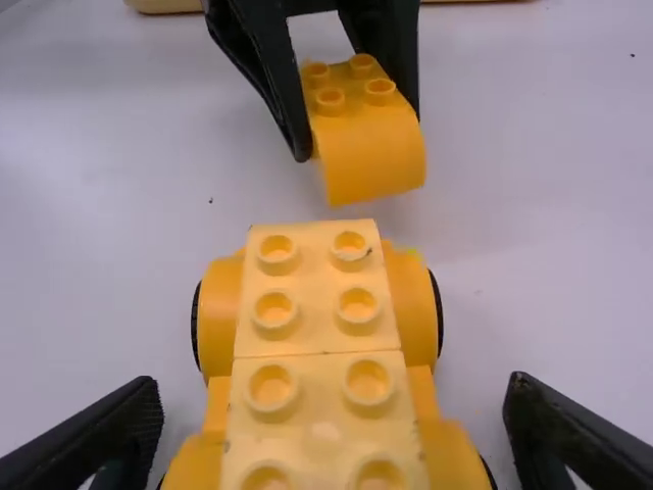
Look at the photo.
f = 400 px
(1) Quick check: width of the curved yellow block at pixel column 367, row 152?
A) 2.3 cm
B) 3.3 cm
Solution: B
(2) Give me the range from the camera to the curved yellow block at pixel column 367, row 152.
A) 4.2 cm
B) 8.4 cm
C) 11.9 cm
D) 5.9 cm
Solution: C
